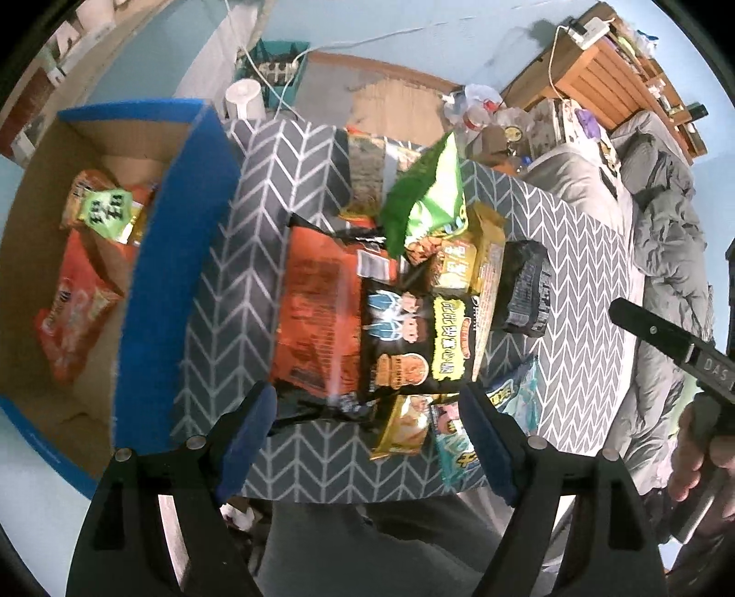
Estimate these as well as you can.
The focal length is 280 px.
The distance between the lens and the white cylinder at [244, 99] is 636 millimeters.
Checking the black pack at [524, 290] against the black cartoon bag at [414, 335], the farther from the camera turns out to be the black pack.
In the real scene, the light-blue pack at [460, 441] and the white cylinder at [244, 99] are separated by 995 millimeters, point to point.
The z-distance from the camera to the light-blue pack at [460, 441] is 229 millimeters.
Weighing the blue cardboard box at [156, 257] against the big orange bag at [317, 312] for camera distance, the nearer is the blue cardboard box.
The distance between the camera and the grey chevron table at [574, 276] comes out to 311 millimeters.
